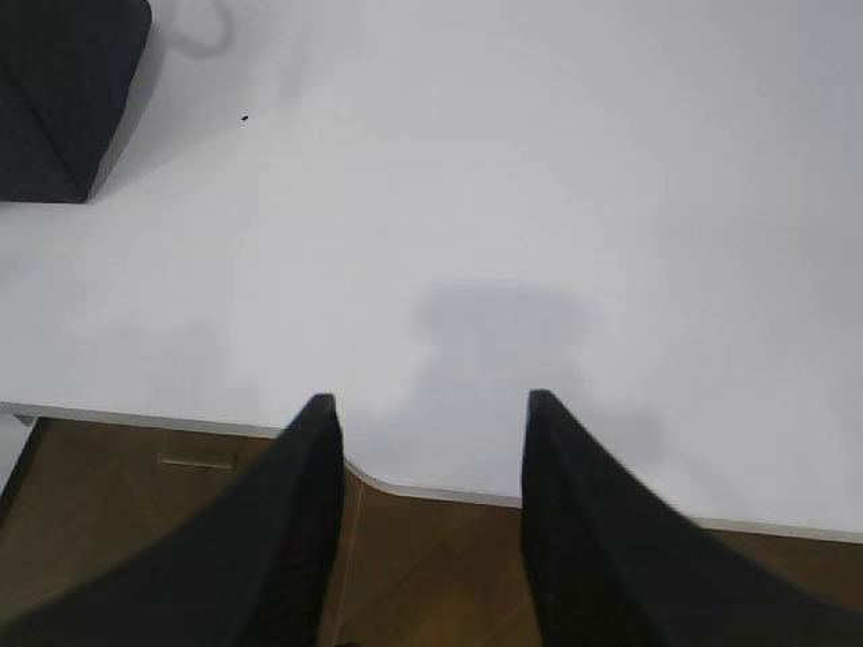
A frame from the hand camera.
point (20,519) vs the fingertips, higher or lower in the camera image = lower
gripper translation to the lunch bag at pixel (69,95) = left by 225 mm, up by 15 mm, forward by 353 mm
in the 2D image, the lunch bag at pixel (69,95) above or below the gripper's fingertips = above
